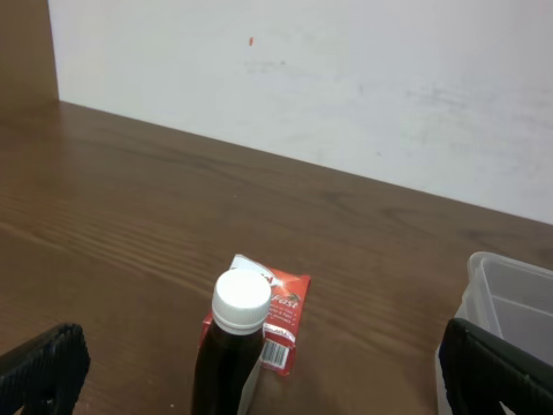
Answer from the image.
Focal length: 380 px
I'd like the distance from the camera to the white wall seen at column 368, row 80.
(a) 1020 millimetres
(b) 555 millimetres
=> b
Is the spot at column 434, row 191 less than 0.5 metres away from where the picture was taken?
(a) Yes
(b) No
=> b
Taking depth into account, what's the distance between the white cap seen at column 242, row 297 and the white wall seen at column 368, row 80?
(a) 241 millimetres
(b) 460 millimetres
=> b
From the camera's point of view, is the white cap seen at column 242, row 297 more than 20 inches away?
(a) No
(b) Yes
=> a
